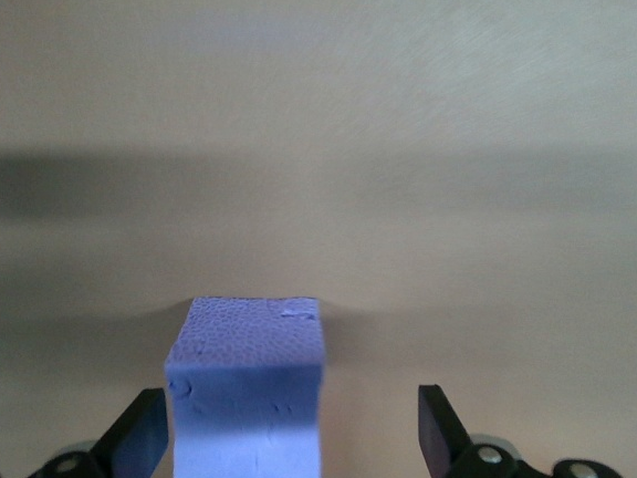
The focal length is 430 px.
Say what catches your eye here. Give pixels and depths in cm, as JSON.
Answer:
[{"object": "purple block", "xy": [248, 406], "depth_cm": 15.3}]

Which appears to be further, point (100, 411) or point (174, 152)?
point (100, 411)

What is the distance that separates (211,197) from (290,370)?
0.298ft

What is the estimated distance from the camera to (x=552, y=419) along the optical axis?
0.821ft

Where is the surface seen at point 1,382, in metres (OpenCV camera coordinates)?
(-0.161, 0.073, 0.217)

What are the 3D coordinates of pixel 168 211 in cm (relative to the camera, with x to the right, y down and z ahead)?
(-7.0, -1.3, 20.0)

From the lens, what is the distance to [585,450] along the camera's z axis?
25.9 cm

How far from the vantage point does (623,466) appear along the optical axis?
0.264 m

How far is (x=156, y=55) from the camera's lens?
18.1 centimetres

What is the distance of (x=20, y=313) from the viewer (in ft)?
0.682

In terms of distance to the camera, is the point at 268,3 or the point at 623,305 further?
the point at 623,305

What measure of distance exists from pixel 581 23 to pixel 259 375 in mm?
205

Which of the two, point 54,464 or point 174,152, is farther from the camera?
point 174,152

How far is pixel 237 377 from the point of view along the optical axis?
150mm

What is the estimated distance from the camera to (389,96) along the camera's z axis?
0.193 meters

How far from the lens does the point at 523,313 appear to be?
0.751ft

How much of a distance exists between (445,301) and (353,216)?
6.8 centimetres

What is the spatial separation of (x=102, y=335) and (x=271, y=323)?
0.303ft
